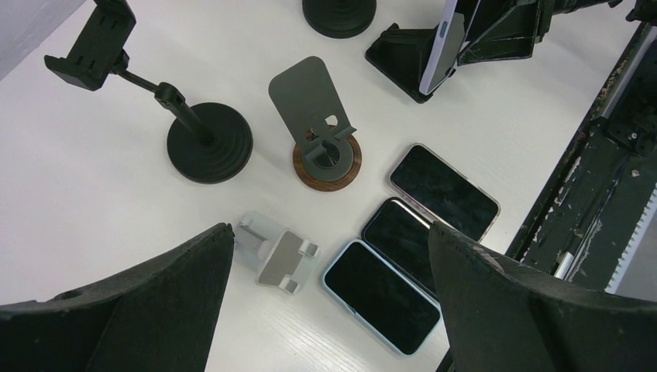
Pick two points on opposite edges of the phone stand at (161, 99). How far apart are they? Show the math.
Physical size ≈ 22.4 cm
Edge pixels: (82, 30), (240, 169)
Size in pixels = √((240 − 82)² + (169 − 30)²) = 210 px
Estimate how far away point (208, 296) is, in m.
0.117
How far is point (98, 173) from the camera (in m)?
0.440
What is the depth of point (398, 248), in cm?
43.2
